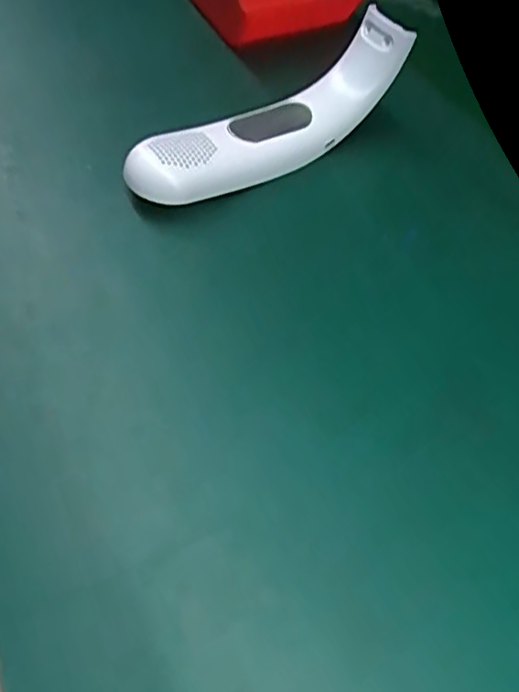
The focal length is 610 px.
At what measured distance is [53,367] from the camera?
0.35 metres

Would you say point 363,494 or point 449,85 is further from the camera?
point 363,494

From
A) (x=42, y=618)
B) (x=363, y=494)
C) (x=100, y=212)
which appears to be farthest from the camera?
(x=363, y=494)

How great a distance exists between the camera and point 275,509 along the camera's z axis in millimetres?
446

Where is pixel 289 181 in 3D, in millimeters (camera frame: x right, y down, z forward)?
(19, -101, 373)

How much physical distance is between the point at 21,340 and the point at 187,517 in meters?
0.17

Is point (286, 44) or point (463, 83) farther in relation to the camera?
point (286, 44)

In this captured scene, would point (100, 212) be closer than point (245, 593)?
Yes

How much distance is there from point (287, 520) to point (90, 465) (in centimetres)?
14.9

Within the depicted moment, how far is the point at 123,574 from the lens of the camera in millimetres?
419

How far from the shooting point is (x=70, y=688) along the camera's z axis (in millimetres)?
409

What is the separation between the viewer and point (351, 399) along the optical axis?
0.44 m

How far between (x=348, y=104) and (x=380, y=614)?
1.170ft

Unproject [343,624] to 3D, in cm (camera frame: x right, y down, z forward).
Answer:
(6.1, 20.3, 44.0)

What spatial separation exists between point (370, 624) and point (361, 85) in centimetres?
37.6

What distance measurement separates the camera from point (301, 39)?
472 millimetres

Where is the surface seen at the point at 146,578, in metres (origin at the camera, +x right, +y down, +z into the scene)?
(-0.078, 0.161, 0.420)

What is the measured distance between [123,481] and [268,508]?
108 millimetres

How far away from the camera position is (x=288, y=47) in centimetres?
46.9

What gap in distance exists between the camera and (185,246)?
0.37 m

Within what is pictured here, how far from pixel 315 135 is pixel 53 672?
39.5cm

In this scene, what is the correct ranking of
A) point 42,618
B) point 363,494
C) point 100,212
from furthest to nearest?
point 363,494, point 42,618, point 100,212

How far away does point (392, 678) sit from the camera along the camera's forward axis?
1.400 feet
